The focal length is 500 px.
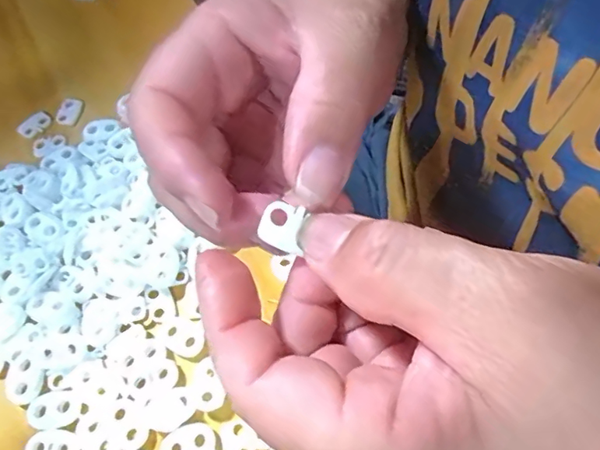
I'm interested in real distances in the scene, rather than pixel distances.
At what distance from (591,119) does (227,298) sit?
12.7cm

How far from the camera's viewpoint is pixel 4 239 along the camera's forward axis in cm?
25.3

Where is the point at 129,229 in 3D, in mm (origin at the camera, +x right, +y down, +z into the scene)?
(-87, 2, 255)

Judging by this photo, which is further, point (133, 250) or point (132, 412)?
point (133, 250)

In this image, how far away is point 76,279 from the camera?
0.246 m

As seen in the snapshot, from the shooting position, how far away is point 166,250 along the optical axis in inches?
9.88

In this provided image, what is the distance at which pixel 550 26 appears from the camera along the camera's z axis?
0.163m

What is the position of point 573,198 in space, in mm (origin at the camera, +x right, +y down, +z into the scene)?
(90, -9, 163)

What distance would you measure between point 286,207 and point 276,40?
5.4 centimetres

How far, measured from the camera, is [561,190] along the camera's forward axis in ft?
0.545

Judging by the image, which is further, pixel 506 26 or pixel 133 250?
pixel 133 250

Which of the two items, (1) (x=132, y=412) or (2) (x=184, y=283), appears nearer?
(1) (x=132, y=412)

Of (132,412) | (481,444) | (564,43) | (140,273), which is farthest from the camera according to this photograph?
(140,273)

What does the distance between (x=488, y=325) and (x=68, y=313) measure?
0.204 m

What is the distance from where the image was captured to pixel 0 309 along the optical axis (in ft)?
0.779

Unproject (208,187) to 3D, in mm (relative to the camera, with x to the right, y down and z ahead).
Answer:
(-23, -9, 125)

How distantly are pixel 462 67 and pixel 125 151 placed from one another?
0.180m

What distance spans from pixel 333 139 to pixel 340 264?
3.8cm

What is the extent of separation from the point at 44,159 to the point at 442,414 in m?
0.259

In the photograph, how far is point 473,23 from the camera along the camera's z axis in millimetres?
188

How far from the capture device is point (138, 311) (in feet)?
0.785

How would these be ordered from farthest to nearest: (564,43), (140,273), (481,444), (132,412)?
(140,273), (132,412), (564,43), (481,444)

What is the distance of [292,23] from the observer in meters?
0.153
